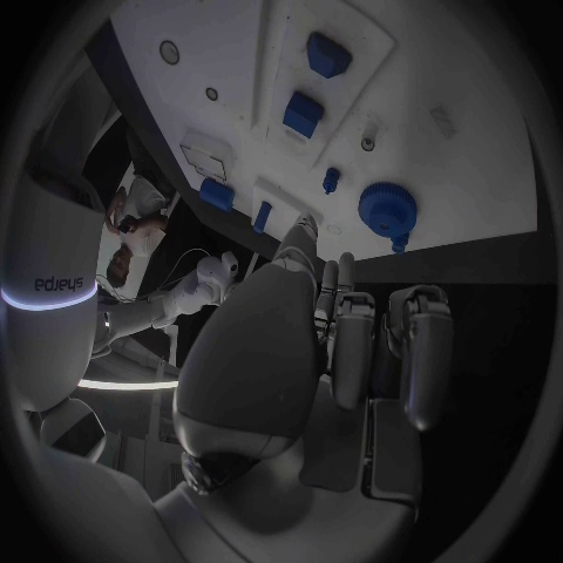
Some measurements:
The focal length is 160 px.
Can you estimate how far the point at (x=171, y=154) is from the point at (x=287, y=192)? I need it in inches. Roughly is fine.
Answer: 10 in
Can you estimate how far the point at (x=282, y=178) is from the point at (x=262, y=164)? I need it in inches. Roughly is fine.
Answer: 1 in
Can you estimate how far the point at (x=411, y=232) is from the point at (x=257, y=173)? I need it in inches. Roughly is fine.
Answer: 8 in
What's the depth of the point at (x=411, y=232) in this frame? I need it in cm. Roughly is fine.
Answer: 15 cm
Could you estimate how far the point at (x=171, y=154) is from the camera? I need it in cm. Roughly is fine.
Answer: 23 cm
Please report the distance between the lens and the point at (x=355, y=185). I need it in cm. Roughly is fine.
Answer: 14 cm
